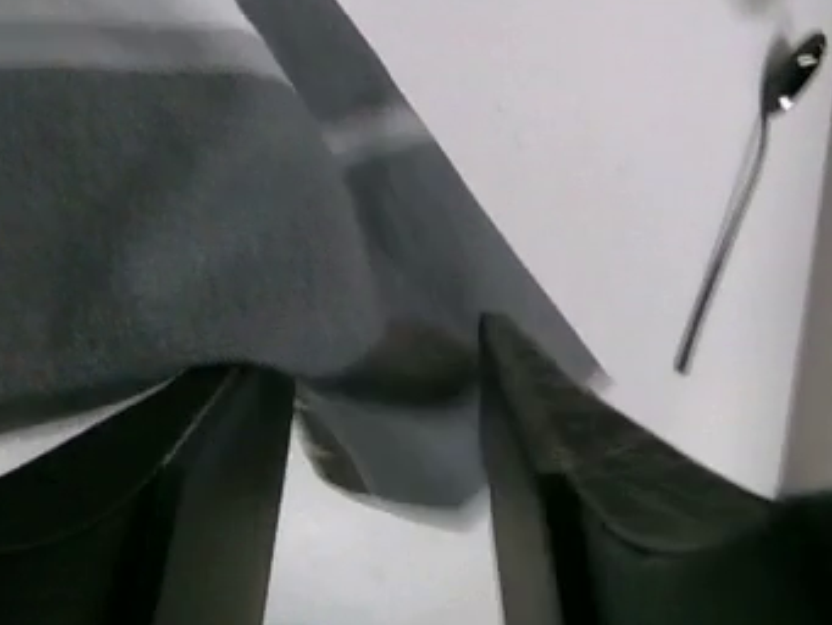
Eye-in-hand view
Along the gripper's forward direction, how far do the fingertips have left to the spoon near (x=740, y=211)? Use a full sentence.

Projected onto the approach axis, the distance from the fingertips to the spoon near (x=740, y=211) comes to 26.9 cm.

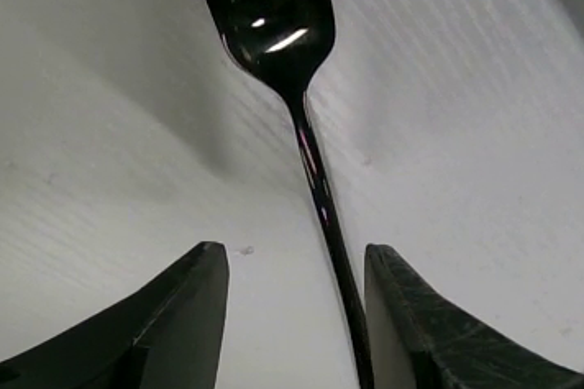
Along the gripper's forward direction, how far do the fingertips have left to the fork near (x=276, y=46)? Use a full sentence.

Projected onto the approach axis, the distance from the fingertips to the fork near (x=276, y=46) comes to 2.1 cm.

